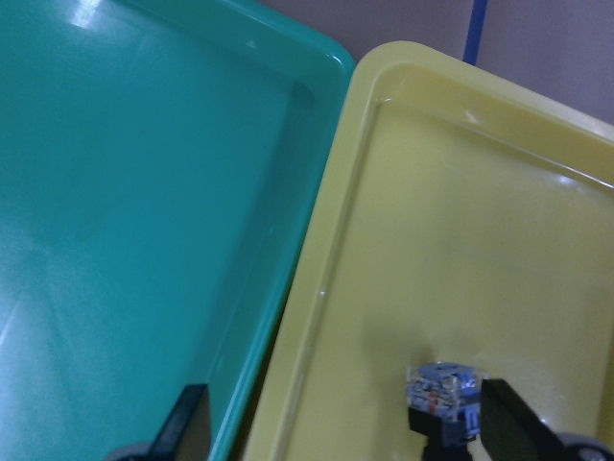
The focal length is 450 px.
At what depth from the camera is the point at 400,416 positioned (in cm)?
26.6

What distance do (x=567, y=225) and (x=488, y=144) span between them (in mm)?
78

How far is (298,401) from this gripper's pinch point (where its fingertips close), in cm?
10.2

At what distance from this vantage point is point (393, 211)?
0.28m

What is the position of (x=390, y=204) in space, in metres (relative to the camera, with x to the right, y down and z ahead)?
(0.051, -0.016, 0.278)

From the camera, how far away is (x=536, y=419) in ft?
0.38

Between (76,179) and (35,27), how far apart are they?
3.48 inches

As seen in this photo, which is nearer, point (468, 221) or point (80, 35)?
point (80, 35)

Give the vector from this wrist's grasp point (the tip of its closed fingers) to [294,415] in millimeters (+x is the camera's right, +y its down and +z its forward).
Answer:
(-20, 46, 91)

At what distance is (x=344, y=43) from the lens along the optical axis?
0.29 meters

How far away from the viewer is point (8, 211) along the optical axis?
0.764 ft

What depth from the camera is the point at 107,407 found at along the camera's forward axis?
0.23 meters

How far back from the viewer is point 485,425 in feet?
0.46

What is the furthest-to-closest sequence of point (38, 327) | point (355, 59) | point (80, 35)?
point (355, 59) → point (80, 35) → point (38, 327)

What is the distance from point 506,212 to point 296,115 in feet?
0.50

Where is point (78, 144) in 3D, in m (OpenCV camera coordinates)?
(-0.126, -0.047, 0.244)

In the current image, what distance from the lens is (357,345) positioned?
0.867 ft

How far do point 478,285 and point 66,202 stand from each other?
24.8 centimetres

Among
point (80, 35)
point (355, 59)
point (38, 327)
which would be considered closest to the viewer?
point (38, 327)

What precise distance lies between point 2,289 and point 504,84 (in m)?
0.30

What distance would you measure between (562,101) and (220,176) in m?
0.25

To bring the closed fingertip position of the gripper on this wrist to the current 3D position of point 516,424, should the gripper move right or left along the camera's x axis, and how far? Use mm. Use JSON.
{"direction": "right", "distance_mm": 44}

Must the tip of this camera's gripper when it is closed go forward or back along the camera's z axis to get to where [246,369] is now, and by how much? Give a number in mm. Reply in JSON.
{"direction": "forward", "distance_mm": 67}

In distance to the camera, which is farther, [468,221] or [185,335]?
[468,221]

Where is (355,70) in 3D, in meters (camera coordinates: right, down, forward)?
(0.026, -0.091, 0.254)

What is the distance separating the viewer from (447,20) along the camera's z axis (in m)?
0.30

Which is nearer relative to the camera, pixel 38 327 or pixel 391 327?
pixel 38 327
